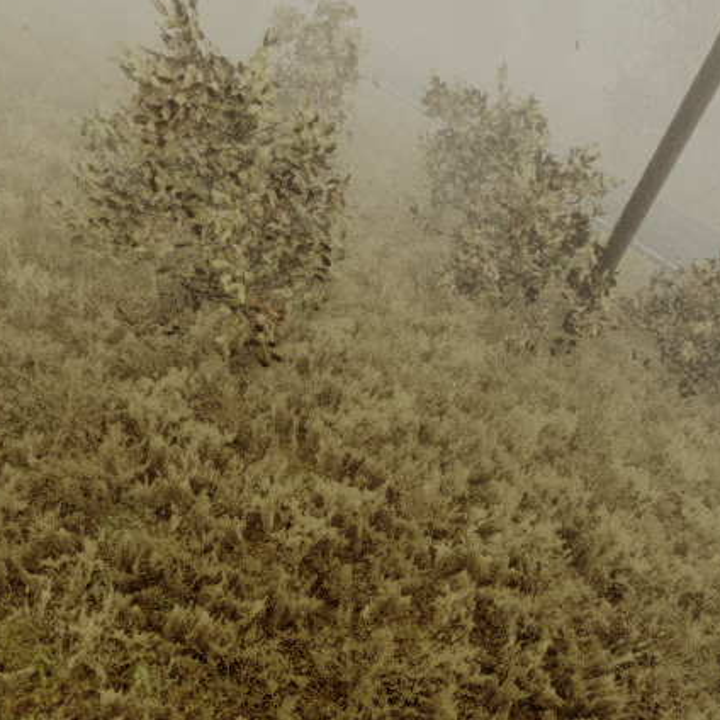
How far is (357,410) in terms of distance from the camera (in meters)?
5.21

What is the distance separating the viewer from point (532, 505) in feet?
18.0

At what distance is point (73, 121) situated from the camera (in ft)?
18.3

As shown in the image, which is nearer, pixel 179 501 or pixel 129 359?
pixel 179 501

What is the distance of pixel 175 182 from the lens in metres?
5.34

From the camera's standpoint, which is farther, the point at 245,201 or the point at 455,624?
the point at 245,201

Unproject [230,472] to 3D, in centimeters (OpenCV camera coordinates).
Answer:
(-110, 97, 453)

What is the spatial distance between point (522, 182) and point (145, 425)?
5191 mm

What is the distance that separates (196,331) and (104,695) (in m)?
3.34

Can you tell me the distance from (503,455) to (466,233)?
10.6 feet

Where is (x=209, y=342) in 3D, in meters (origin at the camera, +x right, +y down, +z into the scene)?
(-1.56, -0.16, 5.67)

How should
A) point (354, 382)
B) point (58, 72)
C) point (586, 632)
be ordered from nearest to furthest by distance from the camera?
1. point (586, 632)
2. point (354, 382)
3. point (58, 72)

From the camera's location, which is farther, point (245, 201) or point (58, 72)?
point (58, 72)

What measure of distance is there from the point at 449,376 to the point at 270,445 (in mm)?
2360

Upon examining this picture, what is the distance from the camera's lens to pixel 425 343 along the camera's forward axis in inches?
271

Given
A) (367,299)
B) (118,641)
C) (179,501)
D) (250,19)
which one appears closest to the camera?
(118,641)

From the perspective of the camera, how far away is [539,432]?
6426 mm

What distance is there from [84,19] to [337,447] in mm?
14706

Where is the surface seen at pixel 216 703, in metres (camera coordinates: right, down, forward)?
(-0.92, 2.21, 3.30)

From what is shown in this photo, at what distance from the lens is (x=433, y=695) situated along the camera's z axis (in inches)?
139

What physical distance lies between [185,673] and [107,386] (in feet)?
7.80

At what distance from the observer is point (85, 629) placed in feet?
9.83

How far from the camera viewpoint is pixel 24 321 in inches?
217
